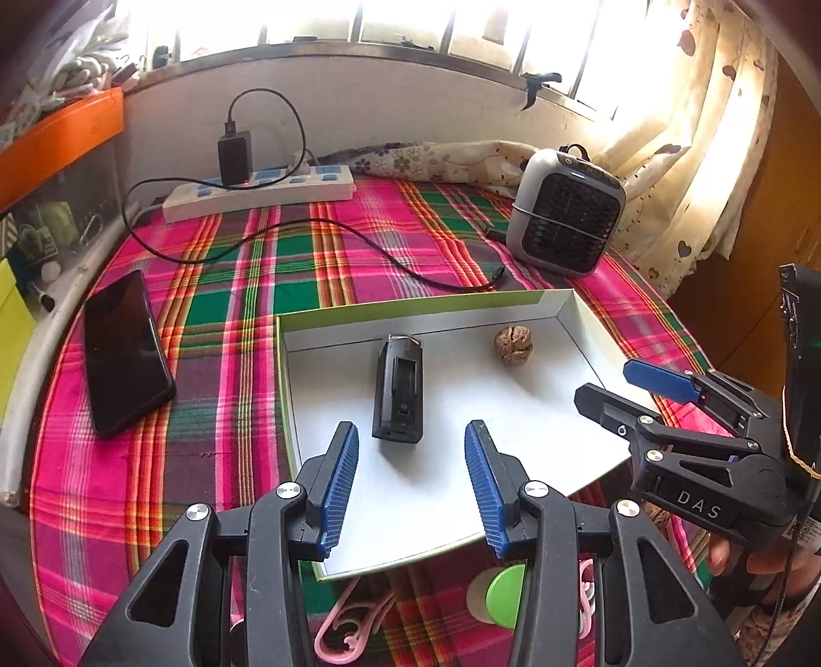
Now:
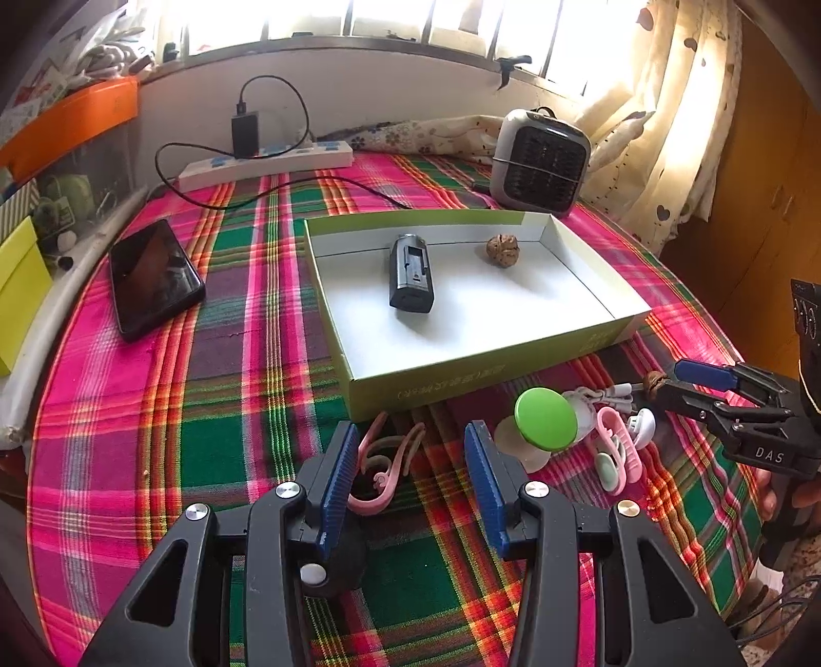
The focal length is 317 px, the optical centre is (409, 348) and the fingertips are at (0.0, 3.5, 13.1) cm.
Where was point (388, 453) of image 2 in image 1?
[359, 617]
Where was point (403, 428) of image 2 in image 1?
[377, 588]
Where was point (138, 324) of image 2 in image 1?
[110, 424]
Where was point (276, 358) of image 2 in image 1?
[249, 494]
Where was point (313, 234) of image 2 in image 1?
[288, 330]
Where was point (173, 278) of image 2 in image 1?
[142, 363]
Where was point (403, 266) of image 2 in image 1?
[389, 390]
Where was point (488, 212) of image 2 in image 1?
[500, 292]
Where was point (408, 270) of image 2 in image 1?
[395, 398]
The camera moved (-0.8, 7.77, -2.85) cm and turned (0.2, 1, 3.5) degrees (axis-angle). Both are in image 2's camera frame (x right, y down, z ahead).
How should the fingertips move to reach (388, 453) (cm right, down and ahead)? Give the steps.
Match in image 1: (359, 617)
Lens distortion: too large to triangulate
Depth ≈ 13.5 cm
Right of the camera = (x - centre x) · depth / focal length = (388 - 409) · 13.5 / 317 = -0.9 cm
Down from the camera = (y - centre y) · depth / focal length = (453 - 348) · 13.5 / 317 = 4.5 cm
From the fingertips = (right, down, depth) - fingertips = (-0.9, 4.5, 13.5) - (0.0, 3.5, 13.1) = (-0.9, 1.0, 0.4) cm
If I closed now, would that point be between the fingertips? maybe
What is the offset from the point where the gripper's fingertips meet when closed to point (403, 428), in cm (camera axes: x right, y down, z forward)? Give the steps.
Match in image 1: (377, 588)
Lens distortion: too large to triangulate
Depth ≈ 15.2 cm
Right of the camera = (x - centre x) · depth / focal length = (403 - 409) · 15.2 / 317 = -0.3 cm
Down from the camera = (y - centre y) · depth / focal length = (428 - 348) · 15.2 / 317 = 3.8 cm
From the fingertips = (right, down, depth) - fingertips = (-0.3, 3.8, 15.2) - (0.0, 3.5, 13.1) = (-0.3, 0.3, 2.1) cm
If I closed now, would that point be between the fingertips? no
